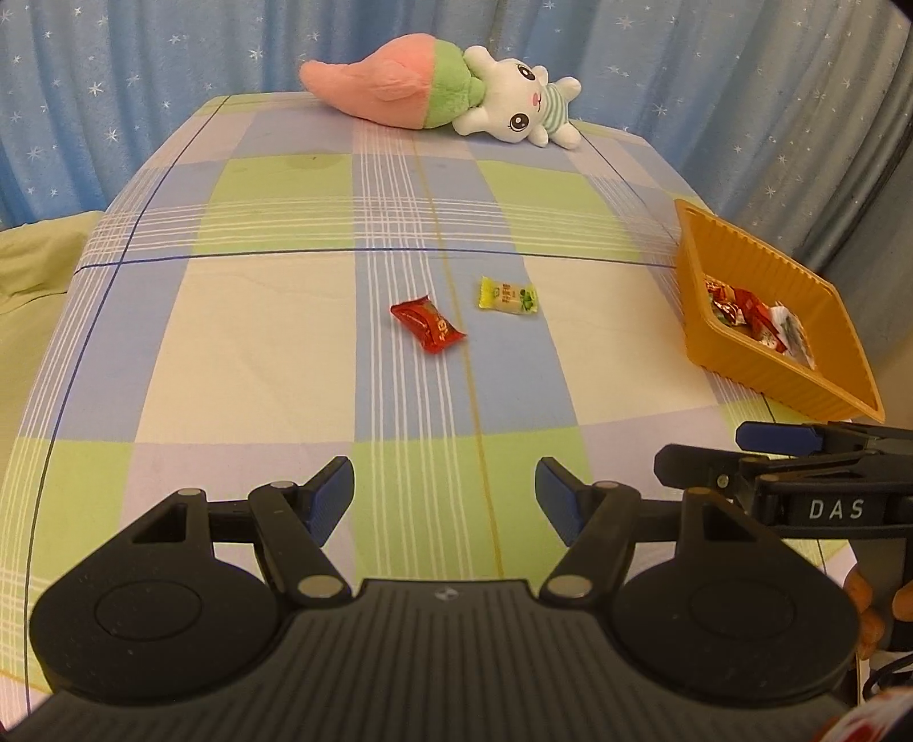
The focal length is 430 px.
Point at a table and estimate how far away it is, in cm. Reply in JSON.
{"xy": [257, 343], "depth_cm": 28.0}
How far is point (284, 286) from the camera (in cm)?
31.4
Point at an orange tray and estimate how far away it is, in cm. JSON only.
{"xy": [702, 320], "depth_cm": 28.6}
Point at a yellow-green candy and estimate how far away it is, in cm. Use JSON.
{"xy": [508, 295], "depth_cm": 33.0}
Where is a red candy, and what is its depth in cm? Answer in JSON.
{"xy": [428, 324], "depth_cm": 29.1}
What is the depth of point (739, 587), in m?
0.05
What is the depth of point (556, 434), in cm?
27.5
